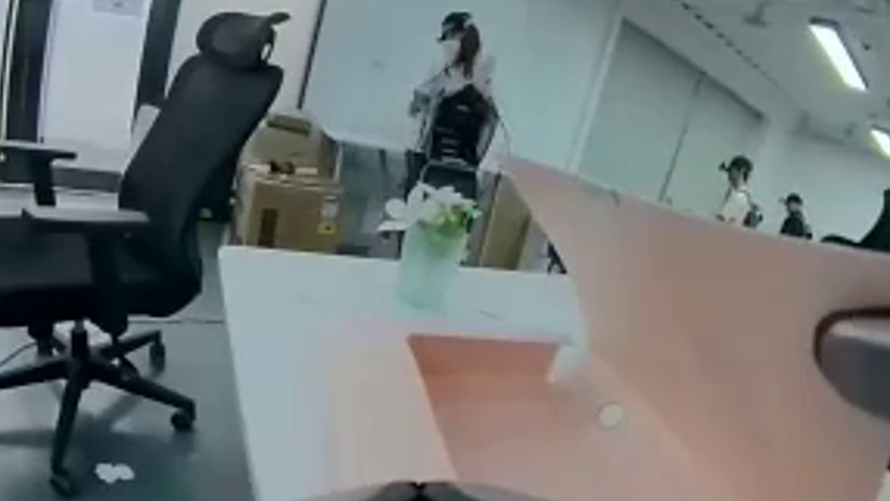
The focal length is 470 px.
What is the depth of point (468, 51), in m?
2.041
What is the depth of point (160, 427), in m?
1.161
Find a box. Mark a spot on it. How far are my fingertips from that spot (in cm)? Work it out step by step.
Where the fingertips would meet: at (436, 460), depth ≈ 11.0 cm
Box: at (278, 213), depth ≈ 222.4 cm
Ahead = object depth - fingertip depth = 222.4 - 11.0 = 211.4 cm
Right of the fingertips ≈ -61.6 cm
Down from the fingertips ≈ -21.1 cm
Distance = sqrt(ahead^2 + right^2 + down^2) = sqrt(211.4^2 + (-61.6)^2 + (-21.1)^2) = 221.2 cm
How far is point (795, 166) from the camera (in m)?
4.309
